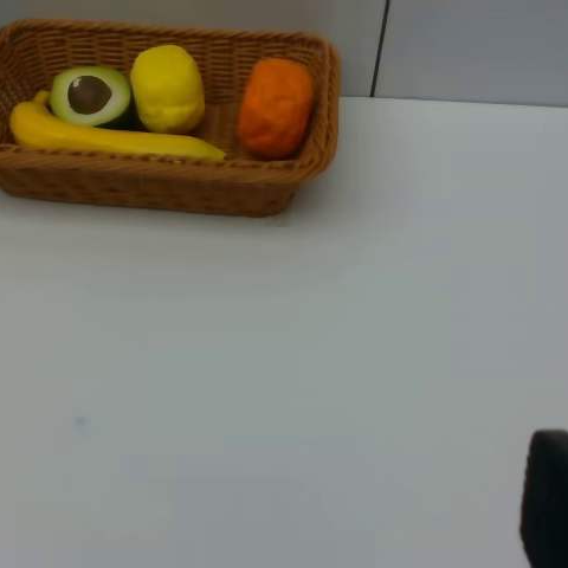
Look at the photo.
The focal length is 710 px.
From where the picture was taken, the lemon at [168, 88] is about 55.6 centimetres away.
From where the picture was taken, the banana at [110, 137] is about 54.8 centimetres away.
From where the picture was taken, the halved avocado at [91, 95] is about 57.1 centimetres away.
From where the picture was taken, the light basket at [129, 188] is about 53.8 centimetres away.
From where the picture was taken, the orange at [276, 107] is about 53.4 centimetres away.
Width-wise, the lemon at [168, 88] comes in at 5.7 centimetres.
